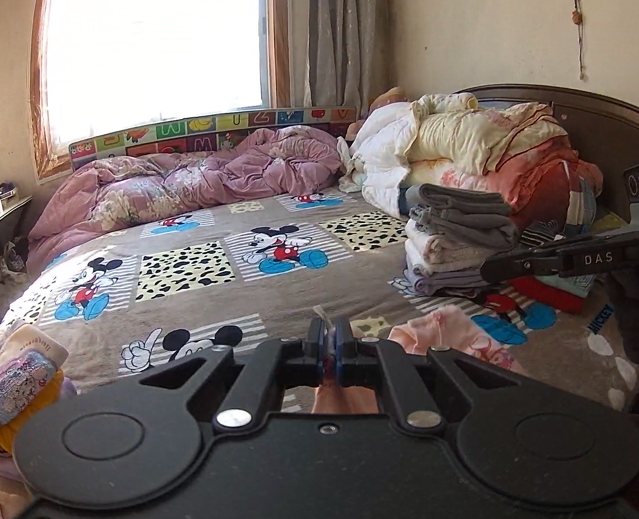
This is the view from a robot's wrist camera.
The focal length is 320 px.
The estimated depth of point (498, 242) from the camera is 64.9 centimeters.
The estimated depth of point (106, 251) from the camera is 98.0 centimeters.
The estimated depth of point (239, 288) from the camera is 74.8 centimeters.
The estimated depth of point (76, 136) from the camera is 132.7 centimeters.
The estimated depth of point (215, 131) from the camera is 160.5 centimeters.
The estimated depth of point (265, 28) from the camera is 156.7 centimeters.
